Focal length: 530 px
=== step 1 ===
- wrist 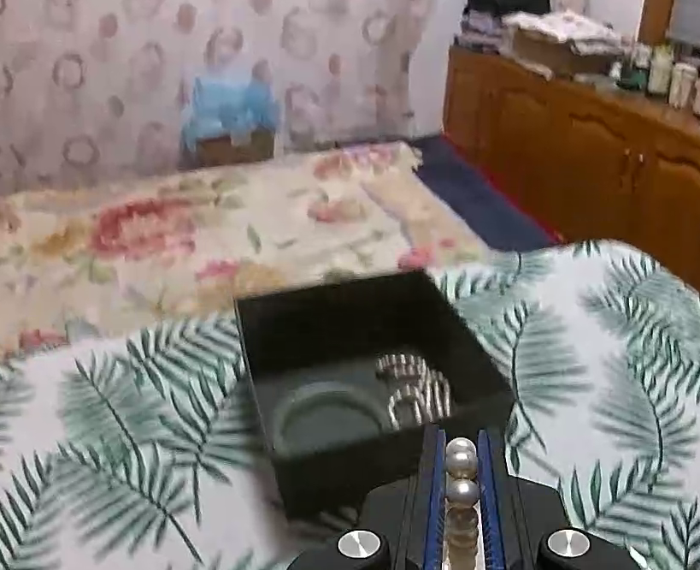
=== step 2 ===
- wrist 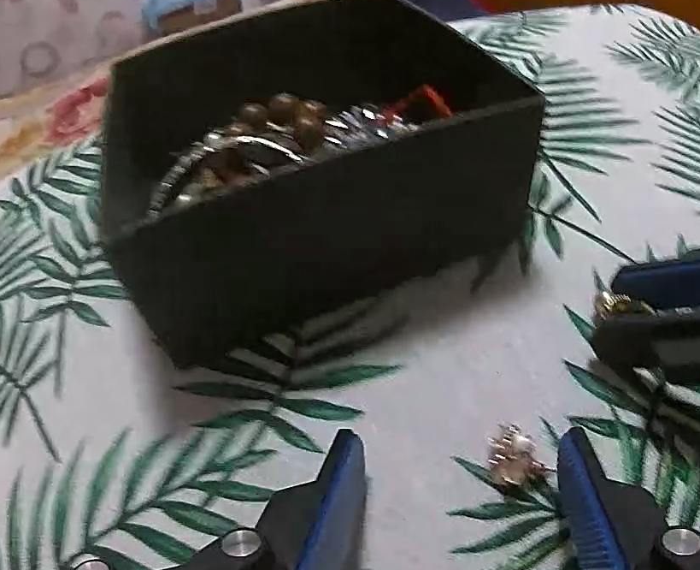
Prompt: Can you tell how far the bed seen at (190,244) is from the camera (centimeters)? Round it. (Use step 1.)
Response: around 108 cm

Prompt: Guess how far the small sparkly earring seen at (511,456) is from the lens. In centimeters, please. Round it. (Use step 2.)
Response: around 12 cm

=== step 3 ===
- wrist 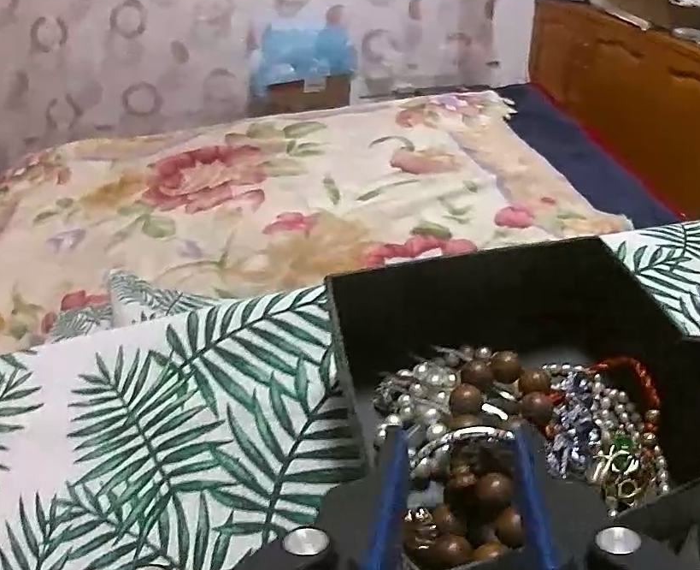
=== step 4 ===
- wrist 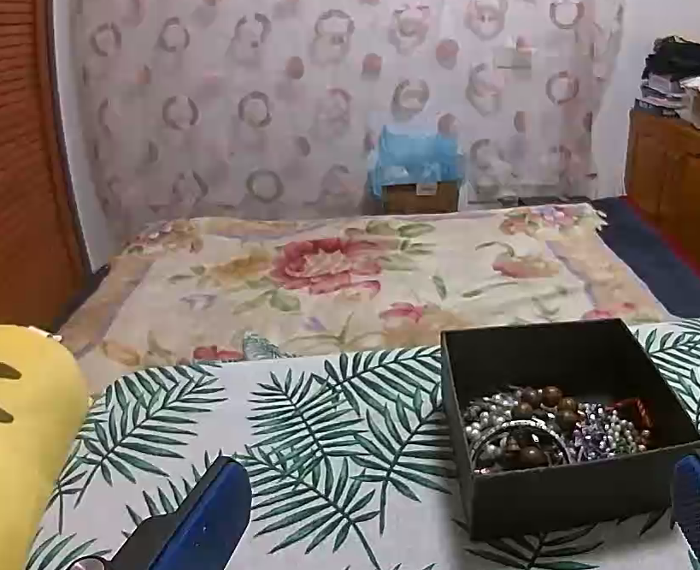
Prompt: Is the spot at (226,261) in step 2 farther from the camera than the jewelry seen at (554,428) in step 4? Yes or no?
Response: no

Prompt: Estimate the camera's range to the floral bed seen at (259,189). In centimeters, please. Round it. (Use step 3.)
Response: around 101 cm

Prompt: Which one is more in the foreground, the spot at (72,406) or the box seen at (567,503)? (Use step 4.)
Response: the box seen at (567,503)

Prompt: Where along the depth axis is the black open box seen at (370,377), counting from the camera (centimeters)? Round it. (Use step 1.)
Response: around 34 cm

